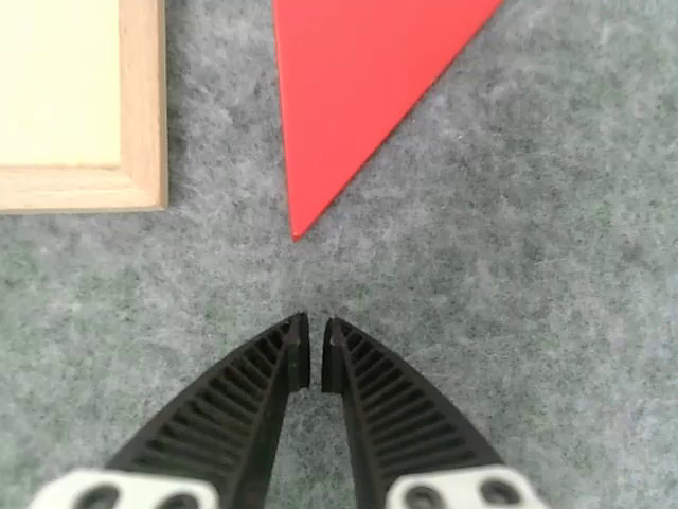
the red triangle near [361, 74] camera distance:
0.140 meters.
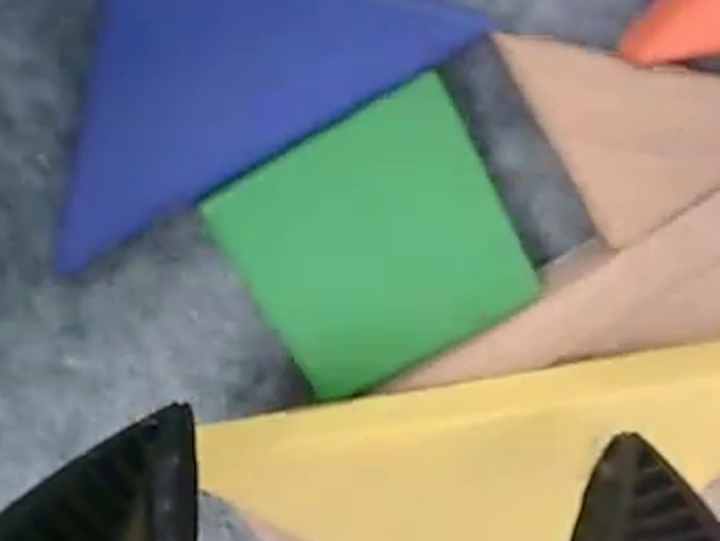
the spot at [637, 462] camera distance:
0.120 meters.
